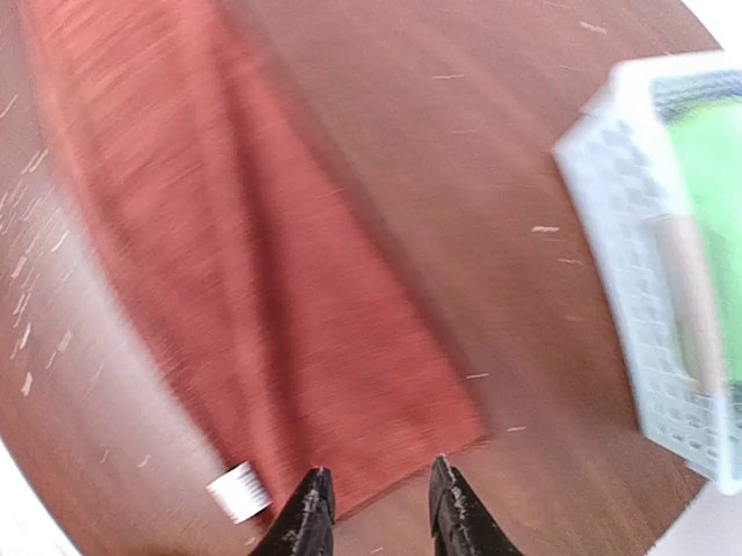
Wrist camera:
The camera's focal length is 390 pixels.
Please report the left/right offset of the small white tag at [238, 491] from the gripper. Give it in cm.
Roughly 7.1 centimeters left.
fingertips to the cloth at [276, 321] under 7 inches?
Yes.
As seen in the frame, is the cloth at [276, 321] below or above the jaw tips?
The cloth at [276, 321] appears above the jaw tips in the frame.
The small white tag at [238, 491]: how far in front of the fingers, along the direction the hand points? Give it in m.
0.048 meters along the approach axis.
